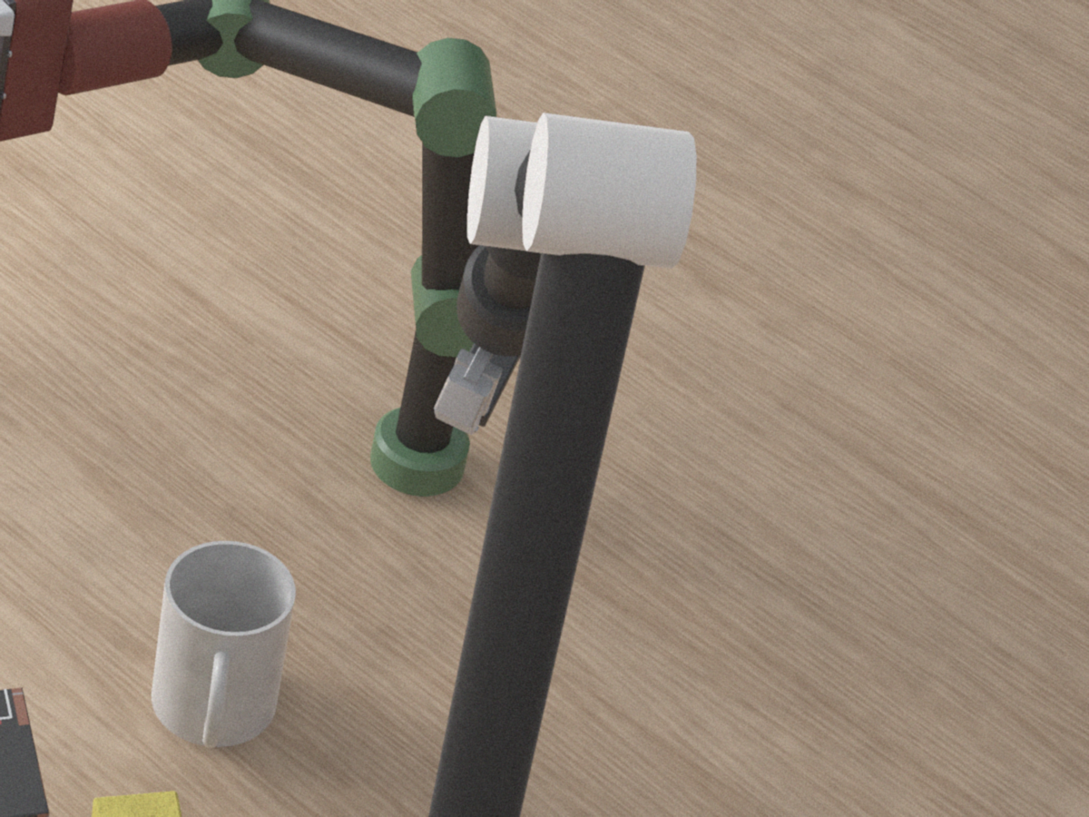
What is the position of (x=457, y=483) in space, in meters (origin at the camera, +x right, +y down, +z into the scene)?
(-0.068, 0.058, 1.944)

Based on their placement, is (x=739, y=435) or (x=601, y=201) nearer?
(x=601, y=201)

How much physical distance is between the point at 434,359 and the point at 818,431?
1.264 ft

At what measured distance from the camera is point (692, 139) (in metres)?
1.25

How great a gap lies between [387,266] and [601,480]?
29.5cm

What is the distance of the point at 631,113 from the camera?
237.6cm

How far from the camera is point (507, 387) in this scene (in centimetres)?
204.8

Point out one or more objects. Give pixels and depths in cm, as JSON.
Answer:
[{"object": "mug", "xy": [215, 665], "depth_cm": 163.8}]

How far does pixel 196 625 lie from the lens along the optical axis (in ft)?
5.38

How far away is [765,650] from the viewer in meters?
1.88

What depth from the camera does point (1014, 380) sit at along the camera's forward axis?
2.18 meters

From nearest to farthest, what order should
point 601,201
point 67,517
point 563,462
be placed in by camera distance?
point 601,201
point 563,462
point 67,517

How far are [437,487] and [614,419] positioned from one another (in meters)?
0.19

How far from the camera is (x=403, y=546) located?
1889mm

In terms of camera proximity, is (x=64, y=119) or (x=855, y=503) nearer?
(x=855, y=503)

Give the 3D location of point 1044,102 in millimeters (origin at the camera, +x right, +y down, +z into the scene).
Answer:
(506, -310, 2529)

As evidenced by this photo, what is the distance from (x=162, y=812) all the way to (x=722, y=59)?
1129 mm

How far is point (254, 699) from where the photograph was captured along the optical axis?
1693 millimetres
